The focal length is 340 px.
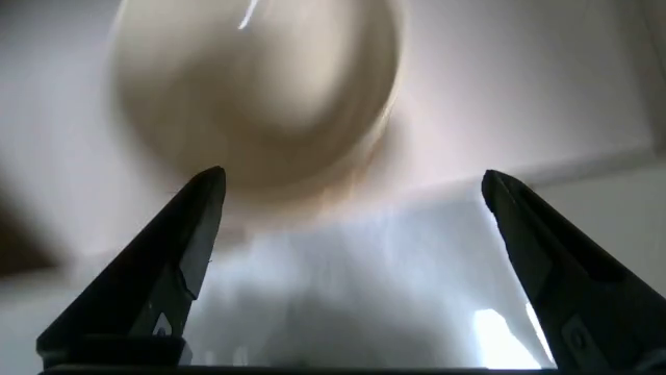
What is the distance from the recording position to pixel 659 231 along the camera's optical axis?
51.5 centimetres

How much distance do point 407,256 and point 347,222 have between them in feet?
0.391

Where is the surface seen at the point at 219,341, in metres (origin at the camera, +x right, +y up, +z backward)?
(-0.212, -0.293, -0.638)

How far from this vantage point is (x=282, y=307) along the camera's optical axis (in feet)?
2.032

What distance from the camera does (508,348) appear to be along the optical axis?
545 mm

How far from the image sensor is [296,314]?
24.16 inches

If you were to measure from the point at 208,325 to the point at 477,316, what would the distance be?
483mm

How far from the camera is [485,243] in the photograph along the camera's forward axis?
56.0cm

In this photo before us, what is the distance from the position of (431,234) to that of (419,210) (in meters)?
0.045

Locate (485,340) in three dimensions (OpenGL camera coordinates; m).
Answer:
(0.251, -0.253, -0.552)

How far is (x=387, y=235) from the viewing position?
1.938ft

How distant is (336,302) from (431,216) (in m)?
0.224

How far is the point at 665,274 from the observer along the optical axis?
0.511 m

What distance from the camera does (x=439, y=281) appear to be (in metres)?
0.571
